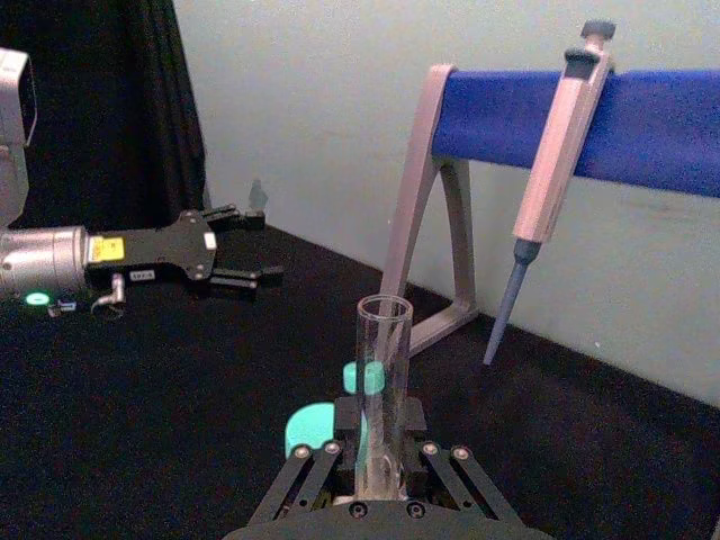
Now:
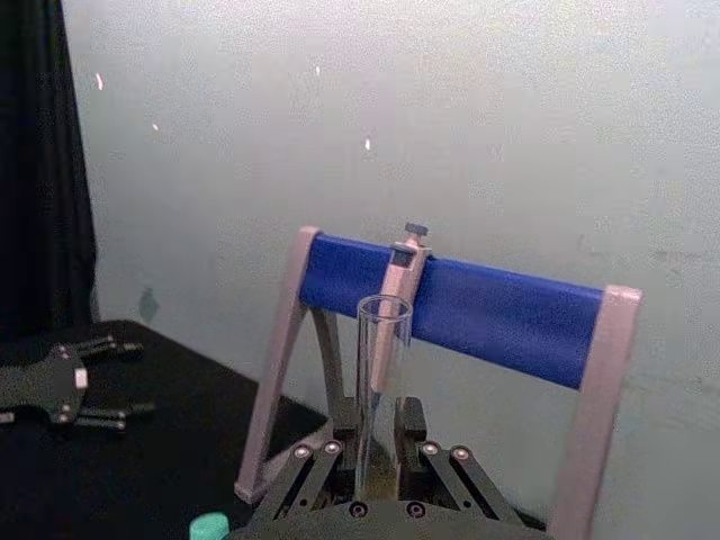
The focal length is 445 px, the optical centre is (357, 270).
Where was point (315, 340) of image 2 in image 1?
[436, 217]
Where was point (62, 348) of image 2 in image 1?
[189, 213]
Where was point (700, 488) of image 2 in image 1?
out of view
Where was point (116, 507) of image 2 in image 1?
[253, 371]
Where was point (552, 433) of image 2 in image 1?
out of view
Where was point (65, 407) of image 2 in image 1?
[199, 266]
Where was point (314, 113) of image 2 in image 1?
out of view
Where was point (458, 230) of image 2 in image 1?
[633, 54]
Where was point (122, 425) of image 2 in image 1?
[253, 285]
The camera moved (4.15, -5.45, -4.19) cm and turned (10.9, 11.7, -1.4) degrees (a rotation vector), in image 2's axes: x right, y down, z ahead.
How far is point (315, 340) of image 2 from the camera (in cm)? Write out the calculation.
In image 1: (436, 217)
Lens distortion: small
Corrected for the turn = (436, 217) rotated by (-10.9, -11.7, 1.4) degrees = (344, 303)
Parallax in y = 303 - 340 = -37 px
Pixels from centre = 303 - 270 = 33 px
Depth = (focal length * move down - pixels from centre * move ahead) / parallax = (445 * (-5.45) - 33 * (-4.19)) / (-37) = (-2425.25 - (-138.27)) / (-37) = -2286.98 / (-37) = 61.8 cm
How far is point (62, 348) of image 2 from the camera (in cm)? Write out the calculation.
In image 1: (189, 213)
Lens distortion: small
Corrected for the turn = (189, 213) rotated by (-10.9, -11.7, 1.4) degrees = (77, 291)
Parallax in y = 291 - 348 = -57 px
Pixels from centre = 291 - 270 = 21 px
Depth = (focal length * move down - pixels from centre * move ahead) / parallax = (445 * (-5.45) - 21 * (-4.19)) / (-57) = (-2425.25 - (-87.99)) / (-57) = -2337.26 / (-57) = 41.0 cm
